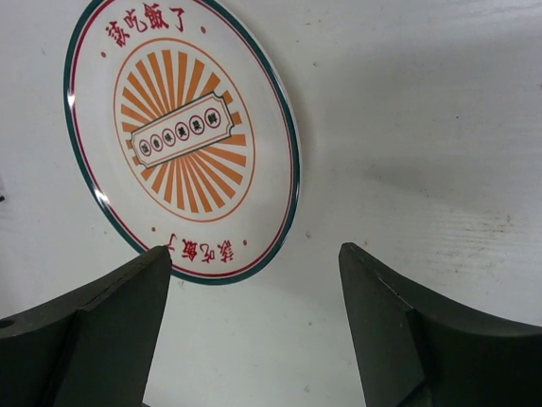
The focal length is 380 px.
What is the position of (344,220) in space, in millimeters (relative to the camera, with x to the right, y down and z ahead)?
(38, 9, 193)

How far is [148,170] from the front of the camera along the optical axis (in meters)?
0.25

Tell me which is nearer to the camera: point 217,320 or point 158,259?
point 158,259

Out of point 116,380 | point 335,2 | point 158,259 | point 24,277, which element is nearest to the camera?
point 116,380

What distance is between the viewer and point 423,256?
7.04 inches

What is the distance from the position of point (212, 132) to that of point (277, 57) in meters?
0.06

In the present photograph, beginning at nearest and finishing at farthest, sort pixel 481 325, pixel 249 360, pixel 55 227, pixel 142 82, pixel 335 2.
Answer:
pixel 481 325
pixel 335 2
pixel 142 82
pixel 249 360
pixel 55 227

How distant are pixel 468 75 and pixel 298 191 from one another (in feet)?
0.30

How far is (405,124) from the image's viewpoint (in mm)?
160

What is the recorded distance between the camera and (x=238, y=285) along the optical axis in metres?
0.26

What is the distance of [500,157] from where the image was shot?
0.15 m

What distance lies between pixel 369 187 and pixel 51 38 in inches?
9.47

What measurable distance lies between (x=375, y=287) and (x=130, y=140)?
0.20m

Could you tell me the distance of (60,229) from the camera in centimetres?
35.7

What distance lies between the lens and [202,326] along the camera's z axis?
29.5cm

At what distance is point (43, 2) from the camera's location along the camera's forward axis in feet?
0.81

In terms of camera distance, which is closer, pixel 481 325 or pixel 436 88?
pixel 481 325

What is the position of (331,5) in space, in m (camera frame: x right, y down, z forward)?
(0.026, -0.084, 0.157)

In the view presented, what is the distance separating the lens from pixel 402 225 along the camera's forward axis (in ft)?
0.59

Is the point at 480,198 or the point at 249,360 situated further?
the point at 249,360

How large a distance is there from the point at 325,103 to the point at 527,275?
0.12 metres

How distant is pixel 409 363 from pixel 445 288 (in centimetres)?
11.7

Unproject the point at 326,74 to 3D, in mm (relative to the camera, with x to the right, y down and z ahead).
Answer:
(25, -59, 170)
